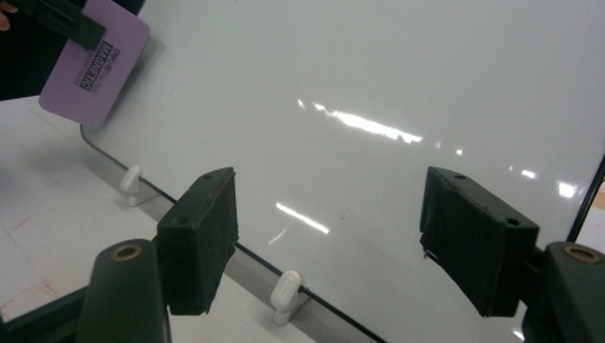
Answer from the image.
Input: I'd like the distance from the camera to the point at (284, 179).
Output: 0.206 meters
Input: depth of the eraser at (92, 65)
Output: 0.267 meters
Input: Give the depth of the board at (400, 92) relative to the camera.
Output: 0.188 meters
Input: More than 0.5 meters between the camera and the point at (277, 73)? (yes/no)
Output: no
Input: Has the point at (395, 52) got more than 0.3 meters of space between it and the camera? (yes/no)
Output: no
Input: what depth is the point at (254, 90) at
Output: 0.234 meters
